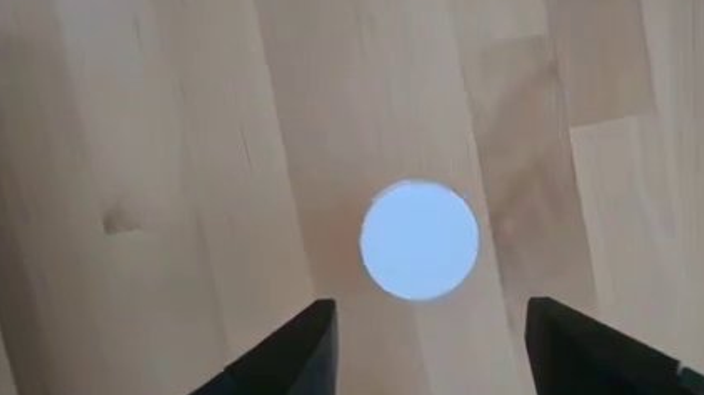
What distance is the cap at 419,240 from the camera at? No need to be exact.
Roughly 20 centimetres from the viewpoint.
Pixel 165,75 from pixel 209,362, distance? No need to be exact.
roughly 14 centimetres
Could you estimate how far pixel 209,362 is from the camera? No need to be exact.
27 centimetres from the camera.
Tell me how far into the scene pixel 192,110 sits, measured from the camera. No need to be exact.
The depth is 27 centimetres.
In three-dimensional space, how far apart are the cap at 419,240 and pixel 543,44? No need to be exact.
Estimated: 13 centimetres.
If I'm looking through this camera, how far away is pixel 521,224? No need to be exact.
The camera is 27 centimetres from pixel 521,224.
